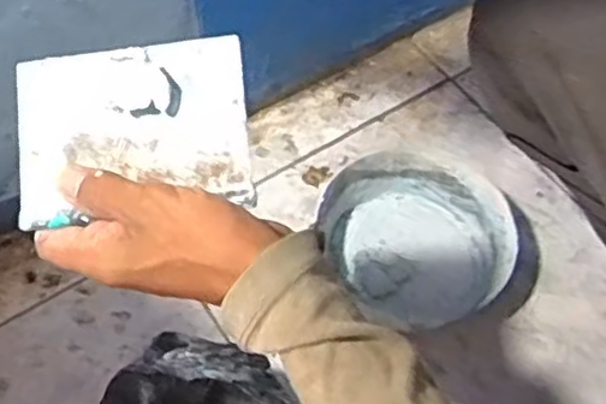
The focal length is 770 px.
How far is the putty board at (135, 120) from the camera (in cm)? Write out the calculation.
Endpoints: (18, 144), (247, 119)
Real size: about 11.7 cm
Size in pixels = sqrt((247 - 18)^2 + (144 - 119)^2) = 230 px
Depth = focal length * real size / size in pixels = 770 * 11.7 / 230 = 39.2 cm
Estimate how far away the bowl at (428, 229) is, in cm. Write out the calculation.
Endpoints: (312, 228), (517, 228)
Real size: about 20.7 cm
Size in pixels = 517 - 312 = 205 px
Depth = focal length * real size / size in pixels = 770 * 20.7 / 205 = 77.8 cm
